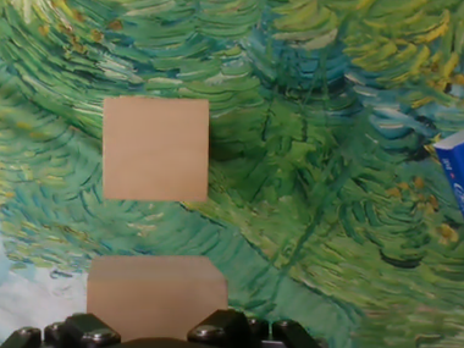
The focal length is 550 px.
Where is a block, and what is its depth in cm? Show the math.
Position in the image: (155, 128)
Edges: (103, 148), (208, 148)
Apparent span = 208 - 103 = 105 px
True span ≈ 6.0 cm
Distance from the camera = focal length × true span / apparent span = 550 × 6.0 / 105 = 31.4 cm
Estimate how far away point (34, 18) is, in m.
0.542
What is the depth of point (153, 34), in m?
0.539
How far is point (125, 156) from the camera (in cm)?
31.3
